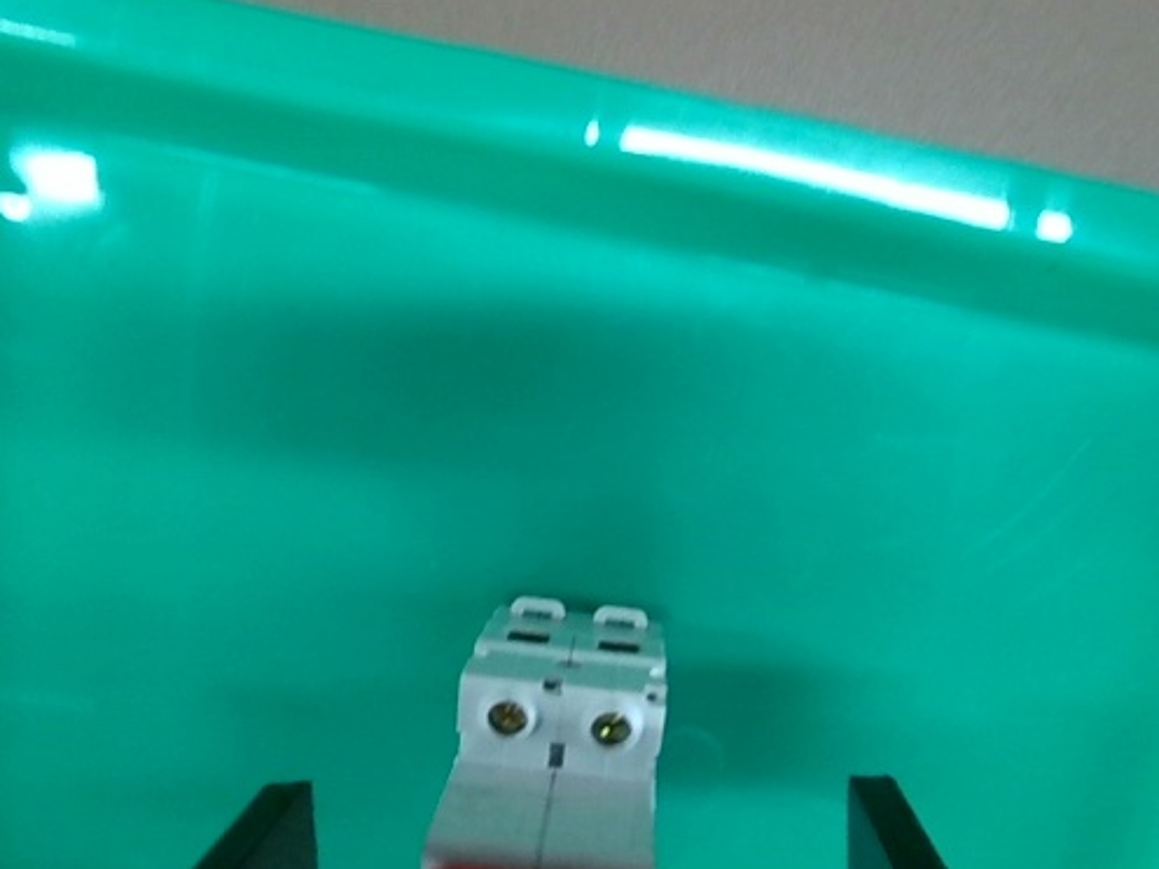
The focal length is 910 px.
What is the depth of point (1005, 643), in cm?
19.3
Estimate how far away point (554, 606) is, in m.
0.19
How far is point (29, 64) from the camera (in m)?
0.16
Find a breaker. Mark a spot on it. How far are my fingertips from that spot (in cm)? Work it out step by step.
Where the fingertips would meet: pixel (581, 795), depth ≈ 16.4 cm
Breaker: pixel (552, 839), depth ≈ 13.9 cm
Ahead = object depth - fingertip depth = 13.9 - 16.4 = -2.5 cm
Right of the fingertips ≈ -0.3 cm
Down from the fingertips ≈ -0.2 cm
Distance = √(ahead² + right² + down²) = √((-2.5)² + (-0.3)² + (-0.2)²) = 2.5 cm
